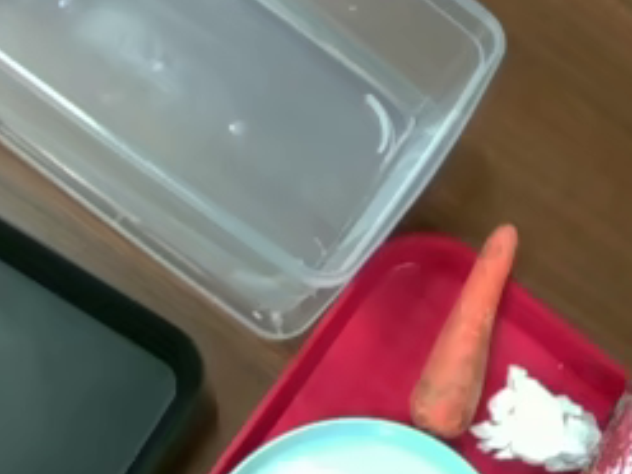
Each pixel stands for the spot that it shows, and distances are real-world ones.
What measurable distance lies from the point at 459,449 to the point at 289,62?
0.257 meters

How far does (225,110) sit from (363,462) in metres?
0.220

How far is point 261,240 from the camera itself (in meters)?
0.376

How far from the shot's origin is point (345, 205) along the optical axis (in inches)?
19.69

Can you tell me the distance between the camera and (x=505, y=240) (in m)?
0.480

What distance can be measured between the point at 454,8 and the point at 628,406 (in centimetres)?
24.9

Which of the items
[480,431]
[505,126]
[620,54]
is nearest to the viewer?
[480,431]

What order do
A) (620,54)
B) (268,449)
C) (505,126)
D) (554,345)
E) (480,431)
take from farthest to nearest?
(620,54) → (505,126) → (554,345) → (480,431) → (268,449)

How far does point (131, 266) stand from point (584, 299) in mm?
281

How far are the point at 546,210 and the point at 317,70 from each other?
0.173 meters

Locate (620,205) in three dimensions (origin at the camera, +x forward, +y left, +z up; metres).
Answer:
(0.554, -0.209, 0.022)

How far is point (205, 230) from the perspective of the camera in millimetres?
416

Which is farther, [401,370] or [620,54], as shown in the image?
[620,54]

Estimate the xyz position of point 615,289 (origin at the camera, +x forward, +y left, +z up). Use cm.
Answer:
(53.0, -19.8, -3.4)

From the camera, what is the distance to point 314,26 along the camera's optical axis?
1.745 feet

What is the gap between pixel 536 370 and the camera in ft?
1.612

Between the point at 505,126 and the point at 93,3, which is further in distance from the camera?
the point at 505,126

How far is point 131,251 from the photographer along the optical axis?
0.461 metres

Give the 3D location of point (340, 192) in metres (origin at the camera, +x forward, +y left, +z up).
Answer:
(0.502, -0.016, 0.026)

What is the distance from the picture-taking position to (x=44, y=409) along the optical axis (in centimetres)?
41.7

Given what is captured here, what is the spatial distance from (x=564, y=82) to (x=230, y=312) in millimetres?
291

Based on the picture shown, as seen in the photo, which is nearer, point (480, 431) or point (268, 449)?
point (268, 449)

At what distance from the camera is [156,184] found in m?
0.399
